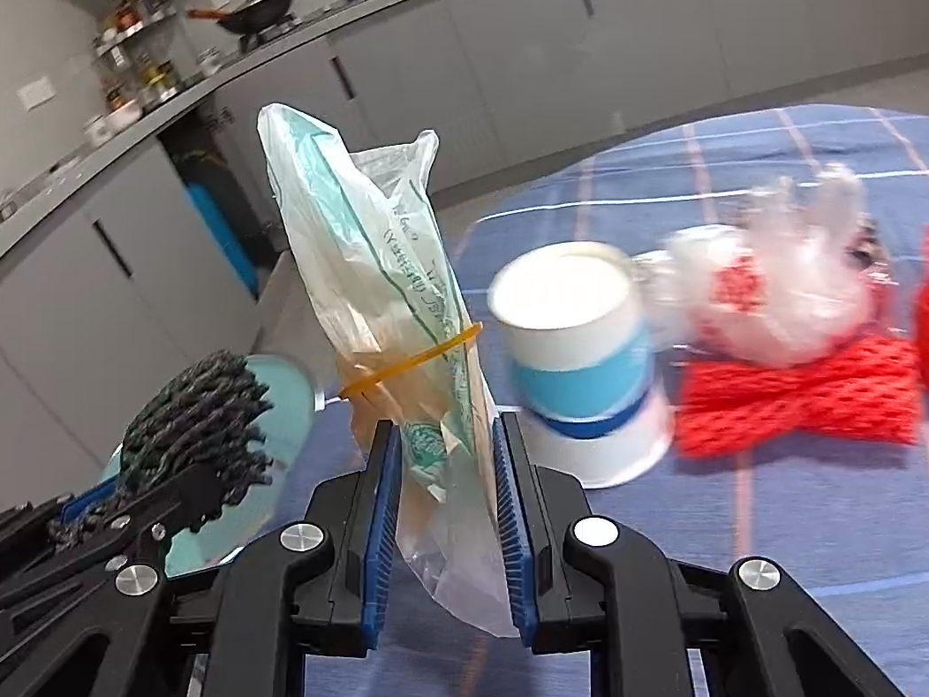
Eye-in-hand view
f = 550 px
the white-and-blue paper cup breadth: 0.053 m
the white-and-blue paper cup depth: 0.189 m
